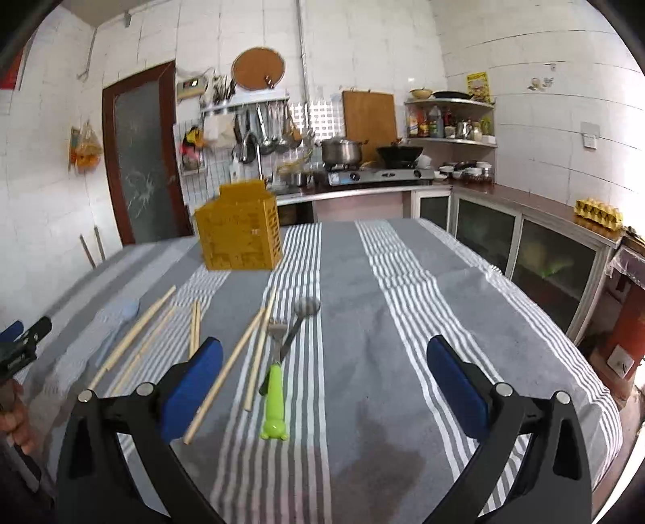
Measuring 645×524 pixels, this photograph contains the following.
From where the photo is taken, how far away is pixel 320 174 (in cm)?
136.2

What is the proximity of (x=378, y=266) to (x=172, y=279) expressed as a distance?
402 mm

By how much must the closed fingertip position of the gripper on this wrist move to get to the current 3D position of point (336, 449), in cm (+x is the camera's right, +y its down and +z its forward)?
(1.0, 10.6, 2.3)

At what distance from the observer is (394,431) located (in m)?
0.161

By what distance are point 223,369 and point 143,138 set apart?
1.827 meters

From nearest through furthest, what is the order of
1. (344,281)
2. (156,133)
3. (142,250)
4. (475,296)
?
(475,296) → (344,281) → (142,250) → (156,133)

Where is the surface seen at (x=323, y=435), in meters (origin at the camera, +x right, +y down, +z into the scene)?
(0.000, 0.137, 0.166)

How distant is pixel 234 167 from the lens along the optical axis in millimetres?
1454

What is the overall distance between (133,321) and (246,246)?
0.247m

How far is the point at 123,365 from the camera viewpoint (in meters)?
0.225

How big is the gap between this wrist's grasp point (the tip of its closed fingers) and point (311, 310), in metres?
0.197

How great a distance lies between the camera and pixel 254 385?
0.713 ft

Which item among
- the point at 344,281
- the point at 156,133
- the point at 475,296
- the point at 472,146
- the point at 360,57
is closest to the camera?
the point at 475,296

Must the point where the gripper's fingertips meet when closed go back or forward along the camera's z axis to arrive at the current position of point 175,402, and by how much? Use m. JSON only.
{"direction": "back", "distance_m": 0.068}

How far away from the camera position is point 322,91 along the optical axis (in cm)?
143.7

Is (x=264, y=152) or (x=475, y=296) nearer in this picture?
(x=475, y=296)

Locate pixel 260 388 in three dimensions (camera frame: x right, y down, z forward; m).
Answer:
(-0.060, 0.119, 0.213)

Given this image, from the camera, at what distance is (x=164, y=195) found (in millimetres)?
1447

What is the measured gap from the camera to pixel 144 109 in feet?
3.746

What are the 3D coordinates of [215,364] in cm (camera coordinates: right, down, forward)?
(-4.7, 4.3, 9.5)

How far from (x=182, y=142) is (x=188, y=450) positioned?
1749 mm

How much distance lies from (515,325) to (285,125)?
5.365 feet

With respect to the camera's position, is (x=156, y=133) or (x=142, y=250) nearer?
(x=142, y=250)

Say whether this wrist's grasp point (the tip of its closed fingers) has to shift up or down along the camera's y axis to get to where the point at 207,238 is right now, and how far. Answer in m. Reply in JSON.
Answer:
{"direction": "up", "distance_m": 0.089}

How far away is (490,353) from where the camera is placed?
21.1 cm

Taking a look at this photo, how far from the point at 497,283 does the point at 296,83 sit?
1.719 m

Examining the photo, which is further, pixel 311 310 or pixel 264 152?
pixel 264 152
